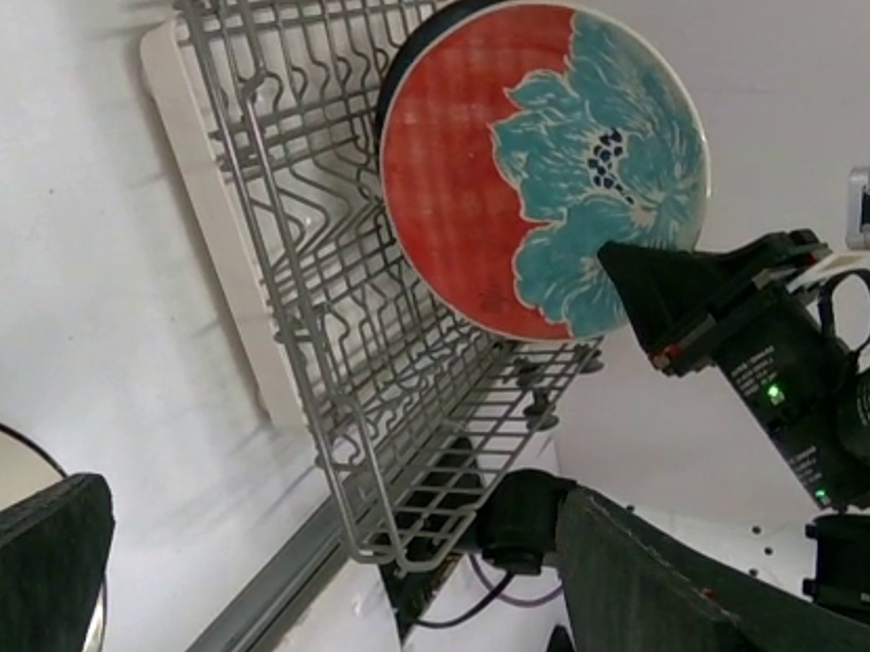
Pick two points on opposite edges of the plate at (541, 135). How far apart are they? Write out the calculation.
True size ≈ 20.6 cm
Edges: (429, 284), (652, 48)
Size in pixels = √((652 - 429)² + (284 - 48)²) = 325 px
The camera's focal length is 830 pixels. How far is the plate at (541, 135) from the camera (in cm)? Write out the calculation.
Distance = focal length · true size / size in pixels = 830 · 20.6 / 325 = 52.6 cm
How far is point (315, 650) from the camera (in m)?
0.650
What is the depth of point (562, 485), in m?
0.731
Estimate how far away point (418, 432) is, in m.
0.732
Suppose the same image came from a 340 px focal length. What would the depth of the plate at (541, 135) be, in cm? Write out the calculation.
Distance = focal length · true size / size in pixels = 340 · 20.6 / 325 = 21.6 cm
